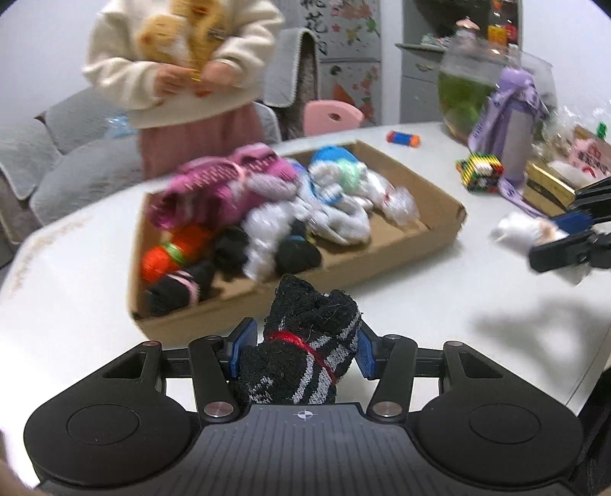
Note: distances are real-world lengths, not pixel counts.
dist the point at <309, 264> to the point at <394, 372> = 166 millimetres.
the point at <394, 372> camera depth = 79 millimetres.
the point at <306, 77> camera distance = 1006 millimetres.
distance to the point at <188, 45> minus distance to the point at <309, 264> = 123 millimetres.
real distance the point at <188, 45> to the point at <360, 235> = 447 millimetres.
